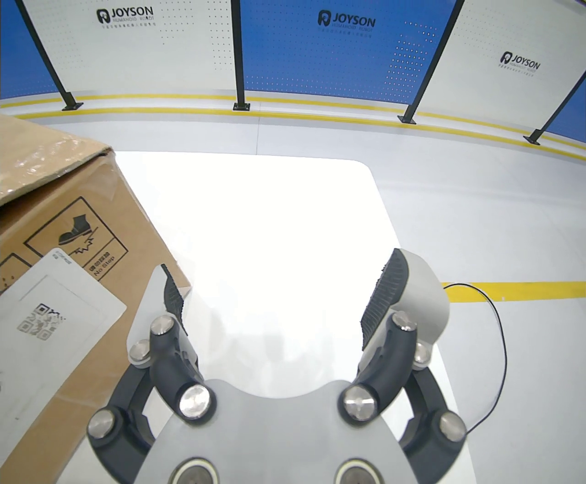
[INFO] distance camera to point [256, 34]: 1.504 meters
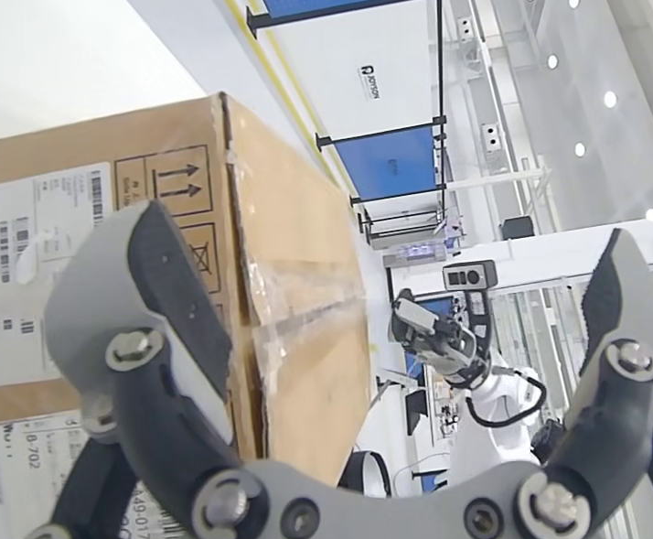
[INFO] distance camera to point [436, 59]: 2.827 meters
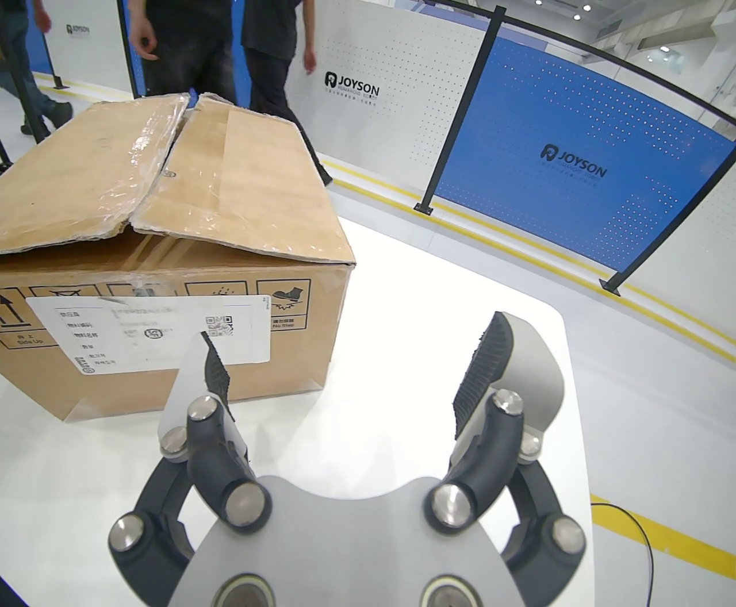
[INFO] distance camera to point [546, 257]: 1.981 meters
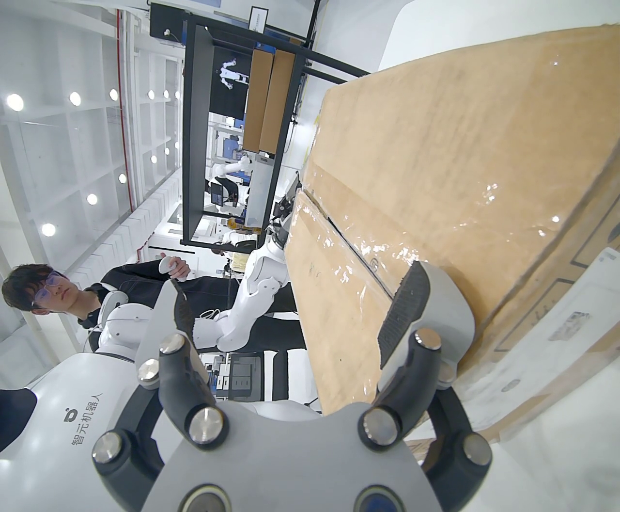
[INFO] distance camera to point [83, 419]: 0.321 meters
